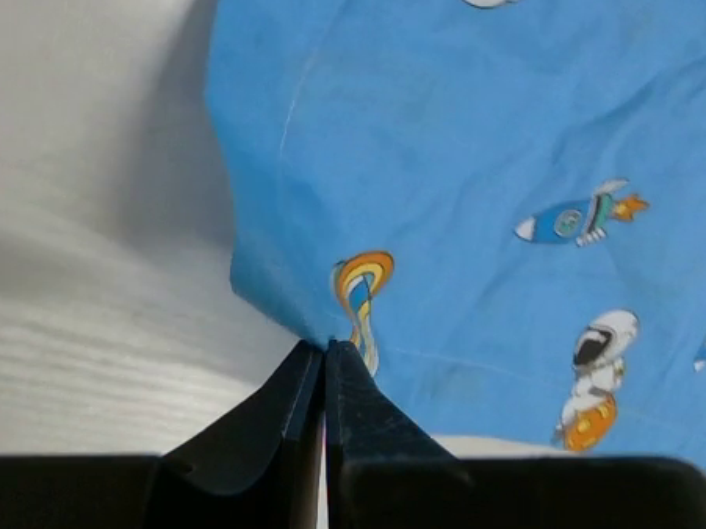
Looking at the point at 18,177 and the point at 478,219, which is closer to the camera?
the point at 18,177

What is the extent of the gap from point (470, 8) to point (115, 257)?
0.391 ft

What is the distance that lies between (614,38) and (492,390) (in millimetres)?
139

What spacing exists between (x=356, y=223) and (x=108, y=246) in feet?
0.236

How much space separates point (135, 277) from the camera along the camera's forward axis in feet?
0.511

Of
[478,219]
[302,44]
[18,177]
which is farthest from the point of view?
[478,219]

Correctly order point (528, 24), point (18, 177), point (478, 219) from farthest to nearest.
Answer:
point (478, 219), point (528, 24), point (18, 177)

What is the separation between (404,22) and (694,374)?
269mm

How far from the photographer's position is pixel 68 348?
0.505 feet

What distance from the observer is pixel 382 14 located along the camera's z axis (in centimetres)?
16.4

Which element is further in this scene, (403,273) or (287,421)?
(403,273)

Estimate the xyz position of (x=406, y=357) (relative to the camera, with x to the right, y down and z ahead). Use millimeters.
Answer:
(19, 34, 220)

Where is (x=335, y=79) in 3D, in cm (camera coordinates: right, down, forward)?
(-0.5, -4.9, 16.5)

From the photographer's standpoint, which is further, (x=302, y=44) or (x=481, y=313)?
(x=481, y=313)

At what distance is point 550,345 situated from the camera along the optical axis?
0.852 ft

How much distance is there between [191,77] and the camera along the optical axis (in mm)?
144

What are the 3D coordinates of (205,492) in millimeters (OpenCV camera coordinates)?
(-10, 15, 40)

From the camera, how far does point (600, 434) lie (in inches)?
12.12

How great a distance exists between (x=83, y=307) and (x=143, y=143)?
4.4cm

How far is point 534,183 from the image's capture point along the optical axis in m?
0.215

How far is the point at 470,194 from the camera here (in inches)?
8.04

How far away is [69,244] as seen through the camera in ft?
0.473
